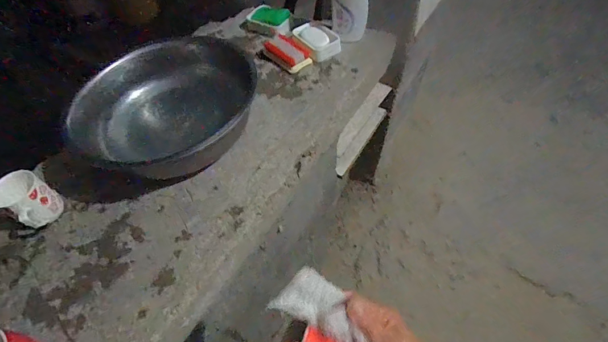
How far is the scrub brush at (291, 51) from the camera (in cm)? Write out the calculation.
Opposite edges: (269, 39), (305, 66)
Real size across the view: about 11.3 cm
Size in pixels = sqrt((305 - 269)^2 + (66 - 39)^2) = 45 px
Focal length: about 330 px
Distance = focal length * real size / size in pixels = 330 * 11.3 / 45 = 82.9 cm
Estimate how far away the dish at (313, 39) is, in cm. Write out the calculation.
Opposite edges: (305, 23), (332, 56)
Real size across the view: about 10.7 cm
Size in pixels = sqrt((332 - 305)^2 + (56 - 23)^2) = 43 px
Distance = focal length * real size / size in pixels = 330 * 10.7 / 43 = 82.1 cm
